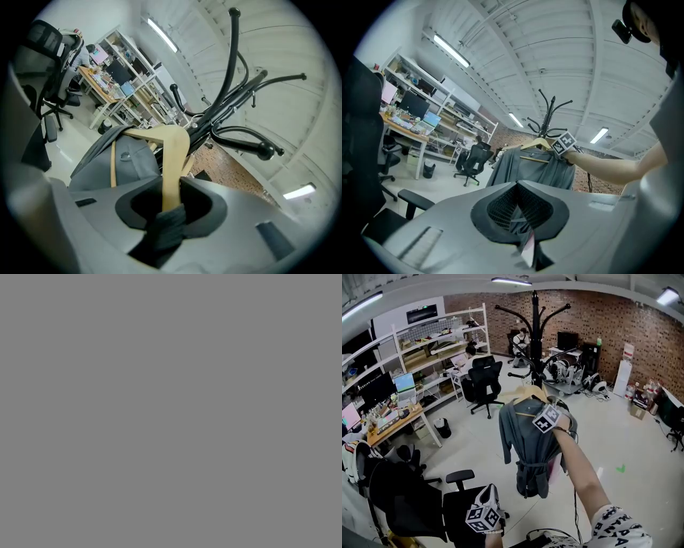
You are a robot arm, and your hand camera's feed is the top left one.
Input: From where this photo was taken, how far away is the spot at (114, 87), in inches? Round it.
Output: 54 inches
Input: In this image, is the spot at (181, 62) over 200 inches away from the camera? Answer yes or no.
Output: No
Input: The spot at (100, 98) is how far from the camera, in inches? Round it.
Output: 70 inches
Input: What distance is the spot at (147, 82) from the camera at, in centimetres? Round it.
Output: 204 centimetres
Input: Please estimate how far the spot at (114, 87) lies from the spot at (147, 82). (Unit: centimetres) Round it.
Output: 100 centimetres
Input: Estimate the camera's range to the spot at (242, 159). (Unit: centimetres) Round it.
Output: 243 centimetres
